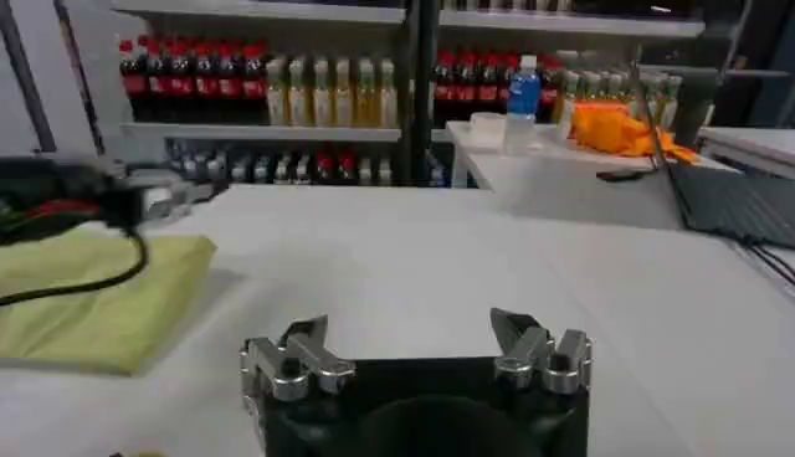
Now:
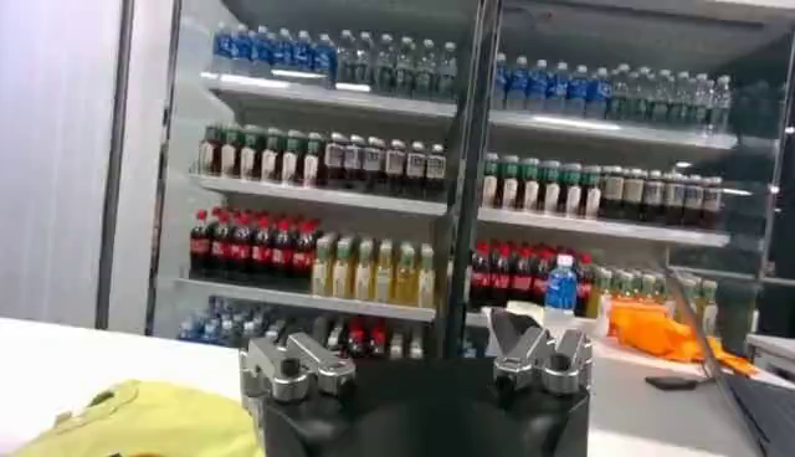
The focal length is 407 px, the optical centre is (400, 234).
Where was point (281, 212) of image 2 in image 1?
[219, 36]
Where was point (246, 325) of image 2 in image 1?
[210, 165]
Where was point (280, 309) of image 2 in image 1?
[241, 145]
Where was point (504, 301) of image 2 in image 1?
[468, 113]
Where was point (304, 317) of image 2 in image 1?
[268, 149]
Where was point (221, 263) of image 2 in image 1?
[166, 101]
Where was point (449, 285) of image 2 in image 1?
[411, 101]
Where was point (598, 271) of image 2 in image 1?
[565, 75]
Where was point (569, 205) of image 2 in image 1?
[539, 1]
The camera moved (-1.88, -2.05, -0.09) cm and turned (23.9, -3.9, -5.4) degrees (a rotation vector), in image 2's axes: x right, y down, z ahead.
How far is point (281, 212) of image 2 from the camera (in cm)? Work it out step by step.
Same point in image 1: (219, 36)
Lens distortion: small
With the camera's turn undone = (219, 36) rotated by (-23.9, 3.9, 5.4) degrees = (278, 209)
Shift in x = 278 - 281 = -3 px, too small to triangulate
Estimated depth ≈ 166.5 cm
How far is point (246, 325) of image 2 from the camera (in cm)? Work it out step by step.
Same point in image 1: (210, 165)
Lens distortion: small
With the camera's turn undone = (210, 165) rotated by (-23.9, 3.9, 5.4) degrees = (241, 321)
Shift in x = 241 - 246 = -5 px, too small to triangulate
Estimated depth ≈ 137.2 cm
